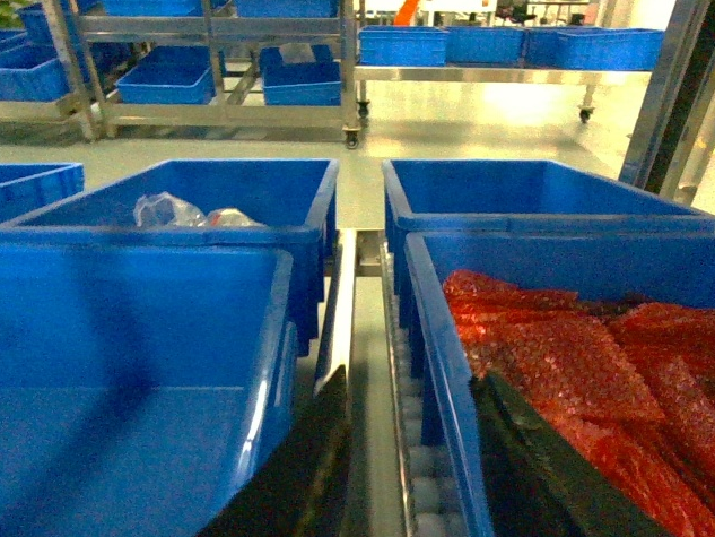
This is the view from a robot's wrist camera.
[INFO] the spot at pixel [703, 100] distance to camera: 0.647 meters
[INFO] depth reading for the spot at pixel [568, 200]: 0.795 meters
[INFO] the spot at pixel [566, 327] z distance from camera: 0.398 meters
[INFO] nearer item, the spot at pixel [469, 284] vs the spot at pixel [445, 356]: the spot at pixel [445, 356]
[INFO] the spot at pixel [650, 312] distance from lens: 0.395 meters
[INFO] distance from camera to the spot at pixel [503, 329]: 0.403 meters
